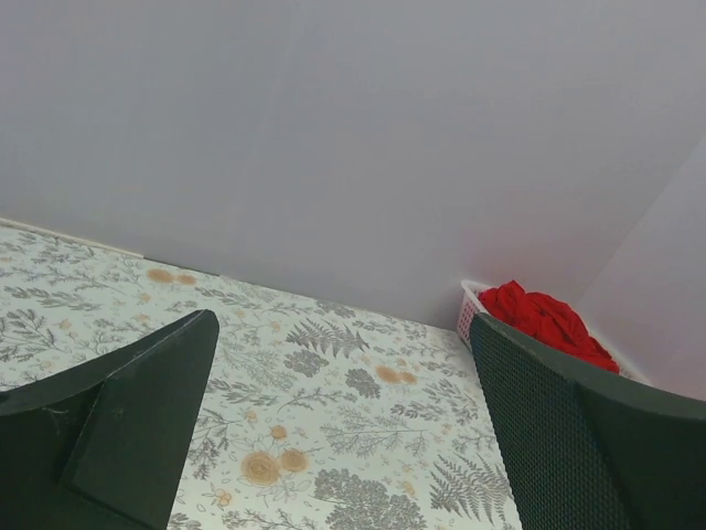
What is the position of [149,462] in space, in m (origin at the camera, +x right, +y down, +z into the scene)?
(-0.046, 0.046, 0.101)

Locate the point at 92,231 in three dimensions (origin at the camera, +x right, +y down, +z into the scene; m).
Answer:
(-0.402, -0.060, 0.684)

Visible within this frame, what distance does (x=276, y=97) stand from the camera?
2.129ft

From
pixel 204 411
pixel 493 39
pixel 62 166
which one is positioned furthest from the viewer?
pixel 493 39

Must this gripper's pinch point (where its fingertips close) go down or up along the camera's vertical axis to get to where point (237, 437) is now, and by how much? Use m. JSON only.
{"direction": "down", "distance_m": 0.166}

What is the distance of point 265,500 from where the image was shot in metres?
0.419

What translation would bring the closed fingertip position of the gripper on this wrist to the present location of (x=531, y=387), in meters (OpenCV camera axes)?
(0.045, 0.010, -0.048)

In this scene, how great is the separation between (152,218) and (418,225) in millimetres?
466

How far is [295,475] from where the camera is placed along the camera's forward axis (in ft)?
1.503

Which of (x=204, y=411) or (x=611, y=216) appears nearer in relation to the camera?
(x=204, y=411)

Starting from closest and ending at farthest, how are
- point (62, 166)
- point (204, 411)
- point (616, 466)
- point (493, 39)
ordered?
point (616, 466) < point (204, 411) < point (62, 166) < point (493, 39)

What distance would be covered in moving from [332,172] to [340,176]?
0.015 metres

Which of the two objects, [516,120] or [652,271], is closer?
[516,120]

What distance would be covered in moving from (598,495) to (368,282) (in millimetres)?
782

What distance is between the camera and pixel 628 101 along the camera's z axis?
2.570 feet

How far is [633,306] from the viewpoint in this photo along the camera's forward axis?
0.910 meters

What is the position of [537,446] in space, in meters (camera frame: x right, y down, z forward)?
(0.044, 0.040, 0.098)

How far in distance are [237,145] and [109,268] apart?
26.6 cm

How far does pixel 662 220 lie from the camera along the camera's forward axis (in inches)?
35.25

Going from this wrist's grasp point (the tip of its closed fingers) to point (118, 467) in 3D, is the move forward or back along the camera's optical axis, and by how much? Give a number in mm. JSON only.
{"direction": "back", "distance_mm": 62}

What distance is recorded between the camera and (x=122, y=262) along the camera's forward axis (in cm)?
66.1

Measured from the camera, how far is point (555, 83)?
737 millimetres

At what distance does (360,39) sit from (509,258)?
0.532m

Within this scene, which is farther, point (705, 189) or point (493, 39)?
point (705, 189)

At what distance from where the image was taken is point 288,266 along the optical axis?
80.0 cm

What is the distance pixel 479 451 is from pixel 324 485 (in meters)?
0.267

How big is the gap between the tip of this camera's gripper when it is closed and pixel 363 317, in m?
0.676
